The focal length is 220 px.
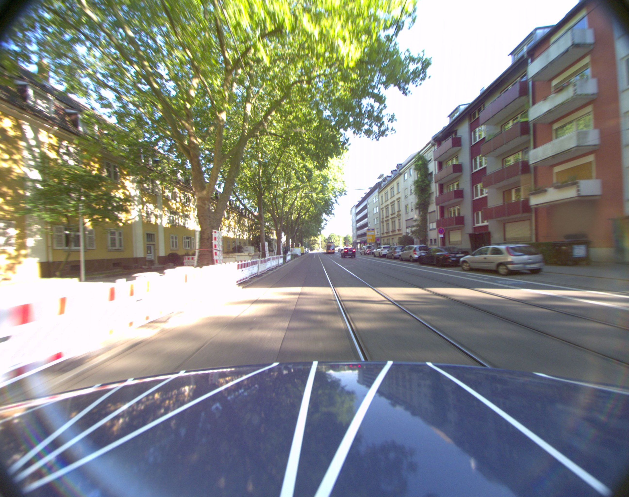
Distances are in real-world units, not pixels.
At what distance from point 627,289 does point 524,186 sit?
1145 centimetres

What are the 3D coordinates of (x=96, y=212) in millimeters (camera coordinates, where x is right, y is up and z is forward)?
(-13026, 2267, 13156)

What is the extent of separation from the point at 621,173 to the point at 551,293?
10.1m

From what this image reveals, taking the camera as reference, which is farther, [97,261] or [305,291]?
[97,261]

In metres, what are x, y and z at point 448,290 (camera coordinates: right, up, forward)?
(4.95, -1.45, 8.22)

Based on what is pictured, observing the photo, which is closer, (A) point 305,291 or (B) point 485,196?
(A) point 305,291

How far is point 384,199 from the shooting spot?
49.5 metres

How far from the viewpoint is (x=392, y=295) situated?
762 cm

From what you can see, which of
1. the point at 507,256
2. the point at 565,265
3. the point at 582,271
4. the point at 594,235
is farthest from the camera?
the point at 594,235

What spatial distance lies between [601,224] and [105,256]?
33051 millimetres

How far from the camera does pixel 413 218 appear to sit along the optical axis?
3501 centimetres

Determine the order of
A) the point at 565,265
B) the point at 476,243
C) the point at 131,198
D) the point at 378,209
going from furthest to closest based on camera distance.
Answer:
the point at 378,209
the point at 476,243
the point at 131,198
the point at 565,265

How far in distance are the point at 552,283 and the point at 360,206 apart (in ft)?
229

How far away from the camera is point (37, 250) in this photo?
44.2 feet

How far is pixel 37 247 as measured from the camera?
13.5 m

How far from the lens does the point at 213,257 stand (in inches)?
453

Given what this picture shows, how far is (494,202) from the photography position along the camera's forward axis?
19640 mm

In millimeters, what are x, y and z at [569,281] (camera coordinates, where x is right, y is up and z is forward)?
(10340, -1227, 9015)

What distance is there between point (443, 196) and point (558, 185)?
13.0m

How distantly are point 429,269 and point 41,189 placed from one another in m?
25.8

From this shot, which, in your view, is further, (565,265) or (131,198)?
(131,198)

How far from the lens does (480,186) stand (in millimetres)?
21757

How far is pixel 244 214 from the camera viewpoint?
5770 centimetres
